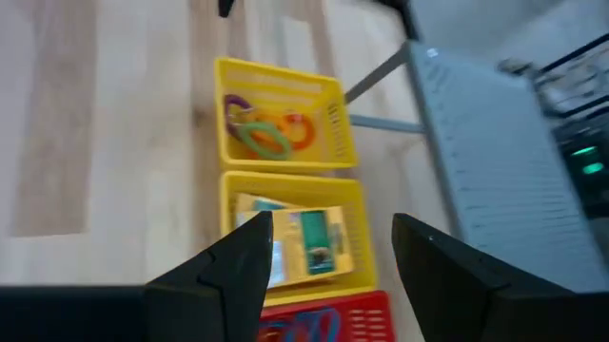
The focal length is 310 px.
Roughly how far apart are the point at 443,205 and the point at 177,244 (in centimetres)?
23.8

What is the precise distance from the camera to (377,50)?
537 millimetres

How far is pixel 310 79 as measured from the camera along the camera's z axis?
35.6cm

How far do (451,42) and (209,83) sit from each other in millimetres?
2907

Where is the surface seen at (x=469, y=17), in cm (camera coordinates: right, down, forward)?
(163.9, -153.9, 304.3)

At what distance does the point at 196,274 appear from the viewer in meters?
0.063

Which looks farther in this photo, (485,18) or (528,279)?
(485,18)

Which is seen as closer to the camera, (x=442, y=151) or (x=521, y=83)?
(x=442, y=151)

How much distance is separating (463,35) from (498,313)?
3390mm

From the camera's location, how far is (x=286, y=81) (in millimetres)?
350

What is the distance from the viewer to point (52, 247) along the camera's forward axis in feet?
0.778

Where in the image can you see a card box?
[309, 244]

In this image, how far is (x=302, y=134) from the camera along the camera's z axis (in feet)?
1.267

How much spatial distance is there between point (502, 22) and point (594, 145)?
1760 mm

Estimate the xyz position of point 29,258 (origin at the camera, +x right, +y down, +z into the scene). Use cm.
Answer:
(-20.6, 6.5, 22.8)

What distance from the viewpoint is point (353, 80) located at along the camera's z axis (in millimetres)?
479

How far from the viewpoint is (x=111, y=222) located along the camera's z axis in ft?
0.859

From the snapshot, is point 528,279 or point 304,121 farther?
point 304,121
